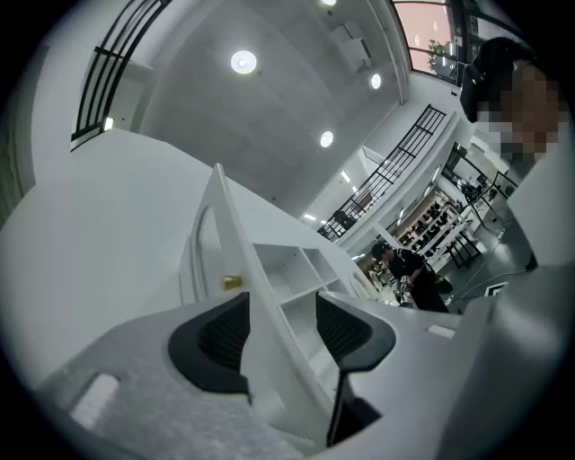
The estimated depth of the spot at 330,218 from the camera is 5967 millimetres.
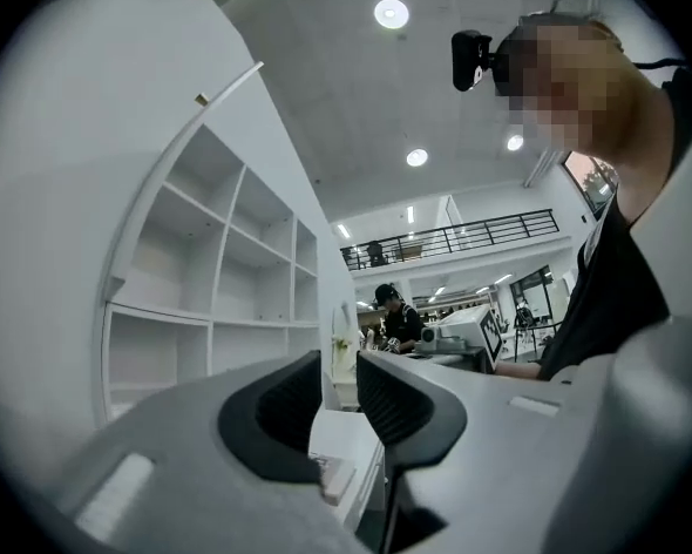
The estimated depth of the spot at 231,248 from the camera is 678 millimetres.
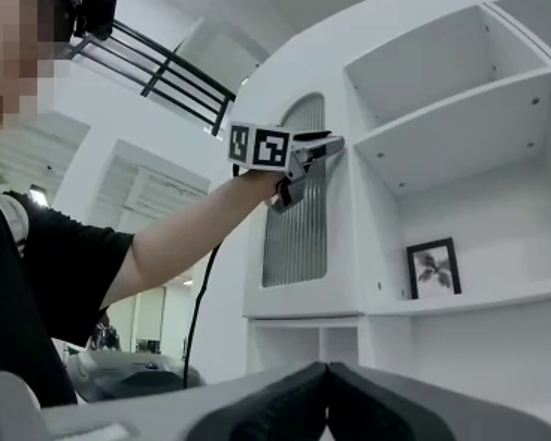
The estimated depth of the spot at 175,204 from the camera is 2730 millimetres.
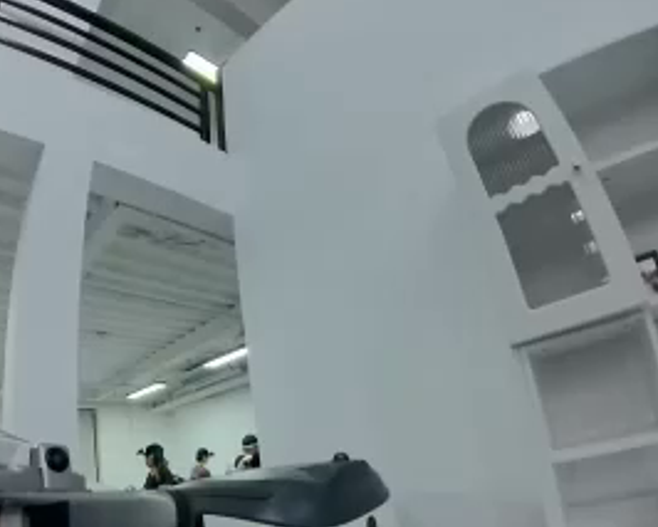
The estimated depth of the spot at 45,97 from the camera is 1370 millimetres.
